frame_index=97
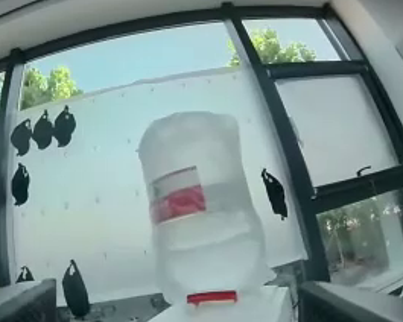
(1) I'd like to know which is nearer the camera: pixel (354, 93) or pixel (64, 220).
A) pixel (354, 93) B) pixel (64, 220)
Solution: B
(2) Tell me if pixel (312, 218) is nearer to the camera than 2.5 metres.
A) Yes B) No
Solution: A
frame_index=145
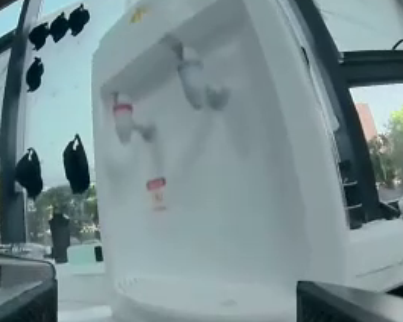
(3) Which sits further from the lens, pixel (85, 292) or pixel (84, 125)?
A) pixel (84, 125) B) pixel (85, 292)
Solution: A
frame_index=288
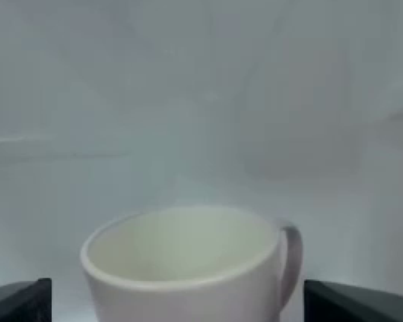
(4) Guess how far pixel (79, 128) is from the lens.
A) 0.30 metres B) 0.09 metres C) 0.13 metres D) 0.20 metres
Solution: D
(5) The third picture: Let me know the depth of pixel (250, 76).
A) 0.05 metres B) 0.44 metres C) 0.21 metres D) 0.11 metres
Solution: C
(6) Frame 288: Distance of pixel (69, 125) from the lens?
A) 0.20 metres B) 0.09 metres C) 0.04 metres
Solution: A
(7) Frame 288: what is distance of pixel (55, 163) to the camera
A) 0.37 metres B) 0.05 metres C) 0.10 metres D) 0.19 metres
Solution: D
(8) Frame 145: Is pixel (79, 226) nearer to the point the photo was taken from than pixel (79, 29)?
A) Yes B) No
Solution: A
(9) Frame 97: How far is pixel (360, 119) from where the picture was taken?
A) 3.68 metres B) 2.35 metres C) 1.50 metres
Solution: C
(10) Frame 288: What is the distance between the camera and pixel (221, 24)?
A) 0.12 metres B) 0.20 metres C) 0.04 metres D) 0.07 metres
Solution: B
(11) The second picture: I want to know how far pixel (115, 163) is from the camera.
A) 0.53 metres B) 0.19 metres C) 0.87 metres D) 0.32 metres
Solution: D
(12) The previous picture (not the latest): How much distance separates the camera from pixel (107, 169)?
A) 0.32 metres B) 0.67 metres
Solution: A
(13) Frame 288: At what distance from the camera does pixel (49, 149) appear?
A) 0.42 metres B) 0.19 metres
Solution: B
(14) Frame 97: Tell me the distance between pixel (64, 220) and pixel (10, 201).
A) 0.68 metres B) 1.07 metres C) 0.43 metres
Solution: C
